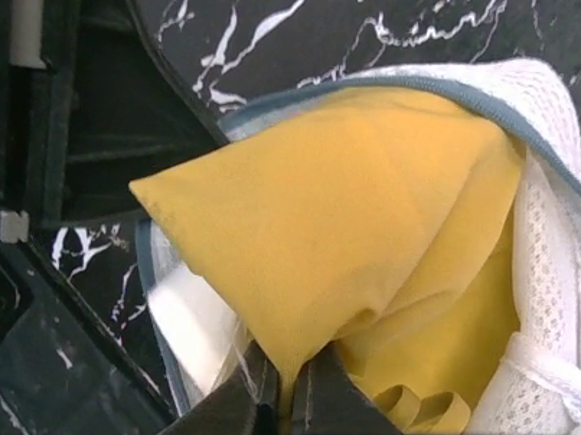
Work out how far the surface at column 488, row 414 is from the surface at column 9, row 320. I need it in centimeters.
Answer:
~28.5 cm.
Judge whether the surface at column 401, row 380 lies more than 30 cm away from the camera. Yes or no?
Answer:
No.
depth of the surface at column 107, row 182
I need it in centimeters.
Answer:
~20.8 cm.
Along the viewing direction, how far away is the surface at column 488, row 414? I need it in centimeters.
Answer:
~14.3 cm.
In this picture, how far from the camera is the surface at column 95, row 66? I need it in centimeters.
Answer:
~18.4 cm.
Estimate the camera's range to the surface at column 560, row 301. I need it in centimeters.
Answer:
~14.7 cm.
